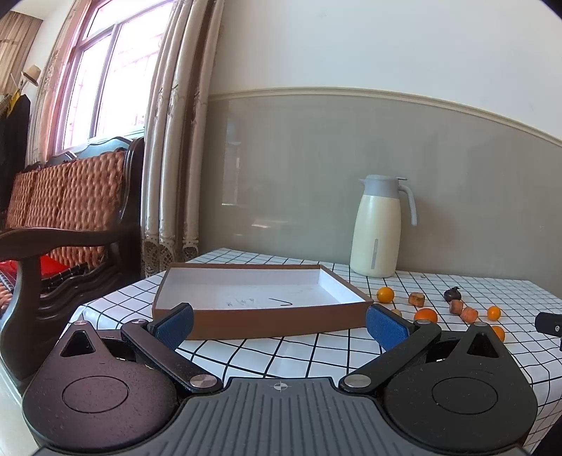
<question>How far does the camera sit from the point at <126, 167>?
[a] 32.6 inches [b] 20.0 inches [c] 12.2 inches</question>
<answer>a</answer>
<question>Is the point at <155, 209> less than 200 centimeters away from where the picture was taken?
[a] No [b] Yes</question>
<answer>b</answer>
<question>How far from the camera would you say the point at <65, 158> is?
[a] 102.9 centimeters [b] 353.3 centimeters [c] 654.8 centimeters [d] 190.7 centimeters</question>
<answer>a</answer>
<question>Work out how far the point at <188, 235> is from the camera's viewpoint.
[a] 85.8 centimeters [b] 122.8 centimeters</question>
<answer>a</answer>
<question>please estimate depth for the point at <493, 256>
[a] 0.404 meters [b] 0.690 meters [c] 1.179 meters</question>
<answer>b</answer>
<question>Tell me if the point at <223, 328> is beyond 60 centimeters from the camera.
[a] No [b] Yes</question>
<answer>a</answer>
